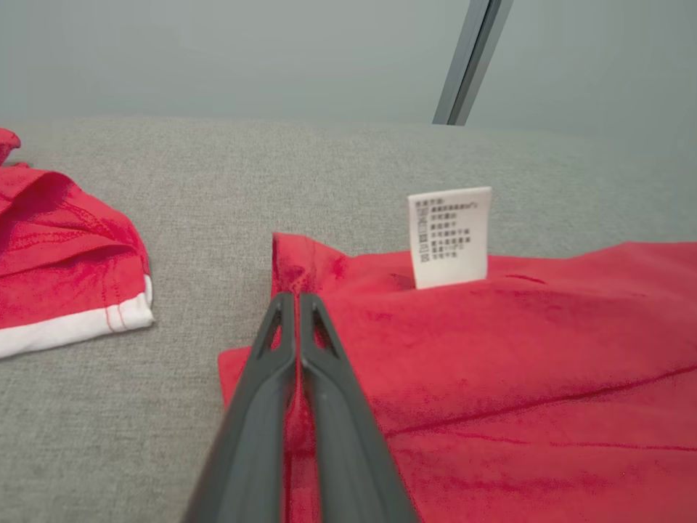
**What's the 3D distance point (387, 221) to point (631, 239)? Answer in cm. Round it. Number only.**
16

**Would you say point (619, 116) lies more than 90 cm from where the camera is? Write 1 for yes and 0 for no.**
0

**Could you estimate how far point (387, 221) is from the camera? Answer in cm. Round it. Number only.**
21

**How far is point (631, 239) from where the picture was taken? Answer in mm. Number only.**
238

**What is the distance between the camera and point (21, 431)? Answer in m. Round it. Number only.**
0.10

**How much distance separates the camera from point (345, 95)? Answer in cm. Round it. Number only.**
59

